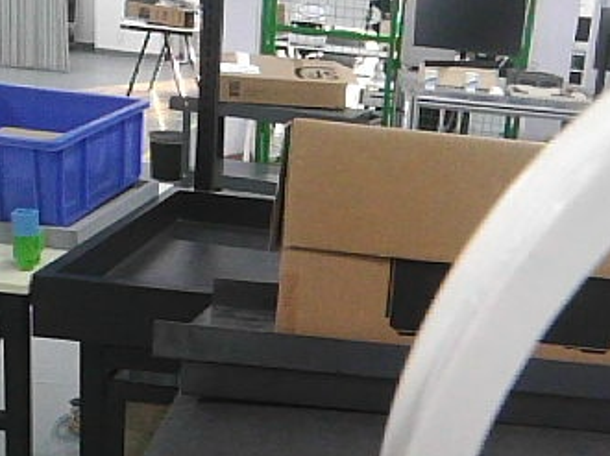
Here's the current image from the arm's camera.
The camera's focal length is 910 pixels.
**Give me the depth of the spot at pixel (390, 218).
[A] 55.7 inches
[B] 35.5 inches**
[B] 35.5 inches

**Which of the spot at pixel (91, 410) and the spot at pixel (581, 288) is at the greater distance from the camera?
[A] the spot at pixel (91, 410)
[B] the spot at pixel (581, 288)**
[A] the spot at pixel (91, 410)

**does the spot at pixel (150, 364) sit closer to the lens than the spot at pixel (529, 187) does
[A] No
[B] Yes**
[A] No

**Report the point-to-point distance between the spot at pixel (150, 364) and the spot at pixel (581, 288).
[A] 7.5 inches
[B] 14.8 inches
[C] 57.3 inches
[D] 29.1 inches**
[D] 29.1 inches

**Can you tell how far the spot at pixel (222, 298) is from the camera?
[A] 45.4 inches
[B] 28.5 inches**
[A] 45.4 inches

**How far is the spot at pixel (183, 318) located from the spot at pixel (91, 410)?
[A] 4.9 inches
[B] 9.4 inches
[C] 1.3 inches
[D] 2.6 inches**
[B] 9.4 inches

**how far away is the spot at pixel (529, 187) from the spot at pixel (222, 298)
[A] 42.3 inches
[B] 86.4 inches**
[A] 42.3 inches

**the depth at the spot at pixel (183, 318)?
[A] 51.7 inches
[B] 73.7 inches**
[A] 51.7 inches

